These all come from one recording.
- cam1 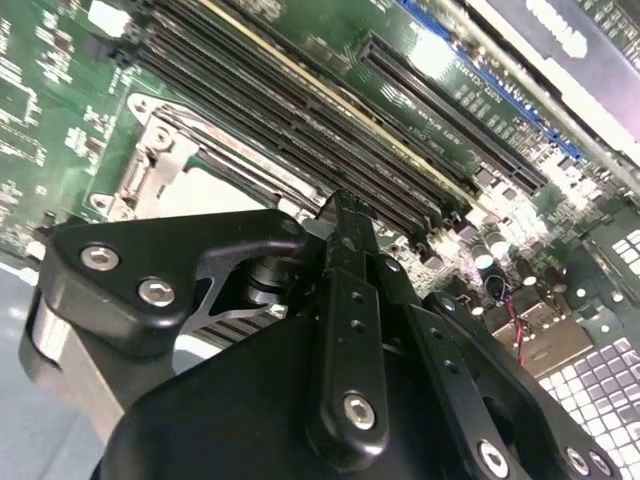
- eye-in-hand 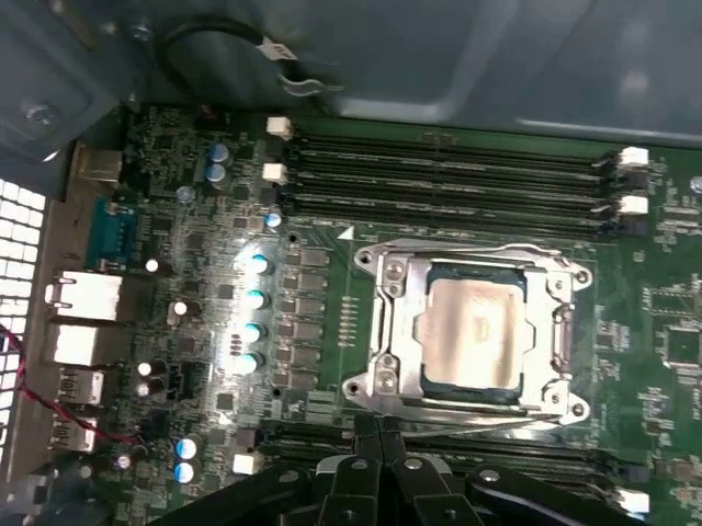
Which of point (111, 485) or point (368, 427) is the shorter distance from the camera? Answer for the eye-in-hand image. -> Point (368, 427)
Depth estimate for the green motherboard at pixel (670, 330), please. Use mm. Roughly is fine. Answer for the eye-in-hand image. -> Roughly 185 mm
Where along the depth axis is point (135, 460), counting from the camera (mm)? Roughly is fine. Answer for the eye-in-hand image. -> Roughly 174 mm
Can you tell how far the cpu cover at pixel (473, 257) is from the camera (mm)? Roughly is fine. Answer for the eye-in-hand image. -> Roughly 186 mm
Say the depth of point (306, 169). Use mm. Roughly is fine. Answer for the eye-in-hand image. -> Roughly 190 mm
